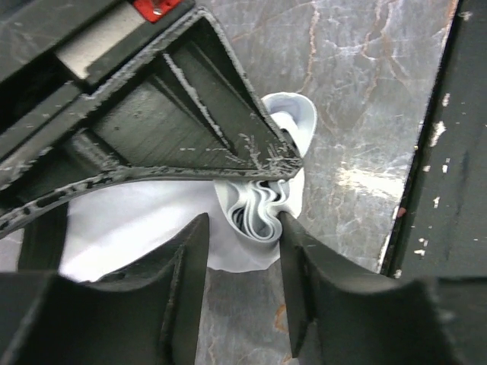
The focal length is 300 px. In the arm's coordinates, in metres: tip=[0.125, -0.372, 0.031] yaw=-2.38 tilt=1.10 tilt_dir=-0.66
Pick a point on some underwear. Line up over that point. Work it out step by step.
Underwear: at (138, 229)
Spot straight below the gripper: (244, 220)
Error right in the image: about -0.062 m
Error up in the image: about -0.003 m
Image right, in the arm's axes = (cos(yaw), sin(yaw)) = (cos(-2.38), sin(-2.38)) = (-0.724, -0.690)
Image up, in the arm's axes = (-sin(yaw), cos(yaw)) = (0.690, -0.724)
Move = error right * image right + error up * image up = -0.062 * (-0.724, -0.690) + (-0.003) * (0.690, -0.724) = (0.043, 0.045) m
Target = tip + move = (0.125, -0.372) + (0.043, 0.045) = (0.168, -0.327) m
Distance to move = sqrt(0.043^2 + 0.045^2) = 0.062 m
Lined up before moving (within 0.02 m)? 0.062 >= 0.02, so no
